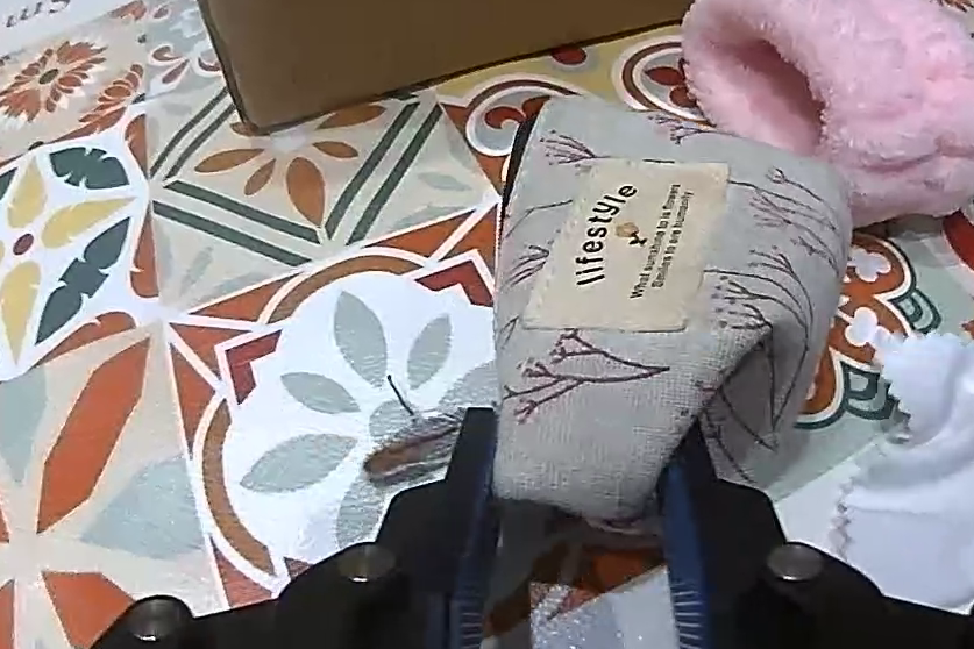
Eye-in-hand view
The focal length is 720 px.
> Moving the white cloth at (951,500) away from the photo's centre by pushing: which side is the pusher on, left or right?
left
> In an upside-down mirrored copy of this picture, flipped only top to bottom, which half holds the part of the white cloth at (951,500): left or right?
right
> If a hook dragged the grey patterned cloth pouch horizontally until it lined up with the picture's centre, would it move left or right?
left
